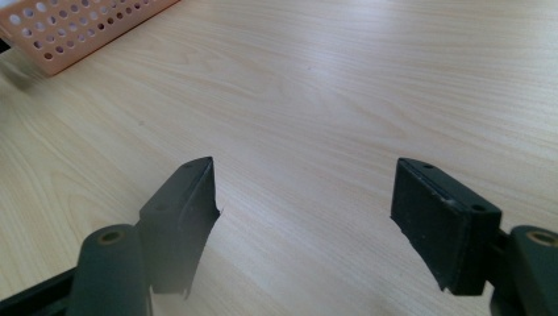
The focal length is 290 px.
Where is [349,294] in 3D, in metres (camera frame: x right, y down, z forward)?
(0.034, 0.066, 0.138)

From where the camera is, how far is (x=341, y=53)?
0.885 feet

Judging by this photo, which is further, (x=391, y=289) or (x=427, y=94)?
(x=427, y=94)

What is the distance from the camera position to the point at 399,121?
20.2 centimetres

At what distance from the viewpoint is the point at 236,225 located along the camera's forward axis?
0.574 feet

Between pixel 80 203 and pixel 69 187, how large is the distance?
2.5 cm

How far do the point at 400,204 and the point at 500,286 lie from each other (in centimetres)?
3.5

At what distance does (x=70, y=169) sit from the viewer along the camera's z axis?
24.0cm

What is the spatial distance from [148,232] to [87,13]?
0.421 metres

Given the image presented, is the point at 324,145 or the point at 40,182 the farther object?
the point at 40,182

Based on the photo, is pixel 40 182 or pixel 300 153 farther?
pixel 40 182

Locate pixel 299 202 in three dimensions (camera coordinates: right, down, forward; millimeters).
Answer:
(13, 28, 177)

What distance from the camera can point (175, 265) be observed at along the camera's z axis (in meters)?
0.069

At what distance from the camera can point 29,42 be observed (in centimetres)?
33.5

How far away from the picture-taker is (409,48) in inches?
10.00

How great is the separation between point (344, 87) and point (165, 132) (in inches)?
6.18

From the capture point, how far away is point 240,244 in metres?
0.167

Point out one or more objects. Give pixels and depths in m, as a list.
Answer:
- basket (73, 26): 0.361 m
